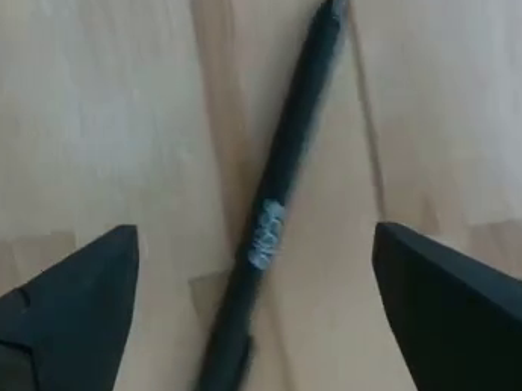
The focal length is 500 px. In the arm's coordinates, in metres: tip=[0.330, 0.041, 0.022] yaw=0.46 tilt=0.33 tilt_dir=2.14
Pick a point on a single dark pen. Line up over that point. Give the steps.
Single dark pen: at (279, 212)
Spot straight below the gripper: (263, 232)
Gap right in the image ≈ 0.004 m
Gap up in the image ≈ 0.005 m
Image right, in the arm's axes = (cos(yaw), sin(yaw)) = (cos(0.46), sin(0.46)) = (0.896, 0.444)
Image up, in the arm's axes = (-sin(yaw), cos(yaw)) = (-0.444, 0.896)
Move = gap right · image right + gap up · image up = 0.004 · (0.896, 0.444) + 0.005 · (-0.444, 0.896) = (0.001, 0.006) m
Target = tip + move = (0.330, 0.041) + (0.001, 0.006) = (0.331, 0.047) m
Length of the move = √(0.001² + 0.006²) = 0.006 m
Lined up before moving (within 0.02 m)? 0.006 < 0.02, so yes
